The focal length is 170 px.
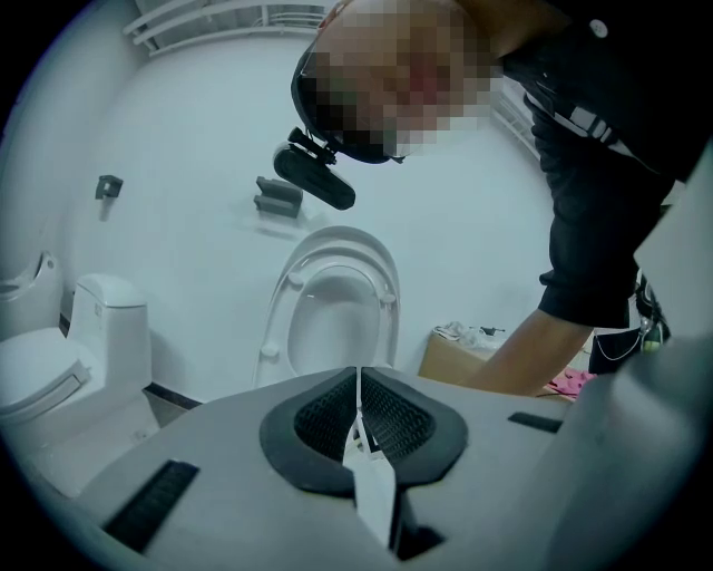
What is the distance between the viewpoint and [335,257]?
18.38 inches

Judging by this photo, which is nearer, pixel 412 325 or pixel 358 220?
pixel 358 220

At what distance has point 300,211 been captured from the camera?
619mm

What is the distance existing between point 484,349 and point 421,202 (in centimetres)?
79.2

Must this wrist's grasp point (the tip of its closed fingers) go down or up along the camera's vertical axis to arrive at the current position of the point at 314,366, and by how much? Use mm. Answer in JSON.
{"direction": "down", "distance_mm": 185}

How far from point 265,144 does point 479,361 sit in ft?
4.12

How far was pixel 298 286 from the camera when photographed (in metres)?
0.42

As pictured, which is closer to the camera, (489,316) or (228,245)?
(228,245)

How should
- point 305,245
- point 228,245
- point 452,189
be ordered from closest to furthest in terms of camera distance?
point 305,245 → point 228,245 → point 452,189

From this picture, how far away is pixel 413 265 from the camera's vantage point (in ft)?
2.53

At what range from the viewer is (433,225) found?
30.08 inches

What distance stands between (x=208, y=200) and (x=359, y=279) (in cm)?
70.7

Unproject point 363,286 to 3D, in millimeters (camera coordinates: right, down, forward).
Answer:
(21, 3, 492)

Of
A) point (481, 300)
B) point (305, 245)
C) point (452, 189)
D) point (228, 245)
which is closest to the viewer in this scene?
point (305, 245)

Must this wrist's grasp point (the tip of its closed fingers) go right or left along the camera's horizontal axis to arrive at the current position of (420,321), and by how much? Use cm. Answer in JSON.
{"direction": "right", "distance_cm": 32.3}

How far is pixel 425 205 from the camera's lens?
2.418 feet

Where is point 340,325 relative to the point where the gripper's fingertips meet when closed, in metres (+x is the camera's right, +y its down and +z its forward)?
(-0.056, 0.065, 0.374)

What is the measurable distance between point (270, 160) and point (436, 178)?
78.3 cm

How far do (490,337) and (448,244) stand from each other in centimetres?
60.1

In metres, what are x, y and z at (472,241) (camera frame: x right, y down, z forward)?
(0.671, -0.252, 0.840)

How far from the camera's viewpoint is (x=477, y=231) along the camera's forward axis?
33.05 inches

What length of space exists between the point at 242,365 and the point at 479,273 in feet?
4.45

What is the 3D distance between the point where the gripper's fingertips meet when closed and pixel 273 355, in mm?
372

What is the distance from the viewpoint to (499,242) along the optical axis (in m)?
0.90

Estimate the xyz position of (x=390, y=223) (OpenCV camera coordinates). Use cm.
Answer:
(15.0, -27.2, 70.9)

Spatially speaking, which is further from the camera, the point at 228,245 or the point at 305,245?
the point at 228,245

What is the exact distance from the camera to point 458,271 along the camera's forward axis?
0.84 metres
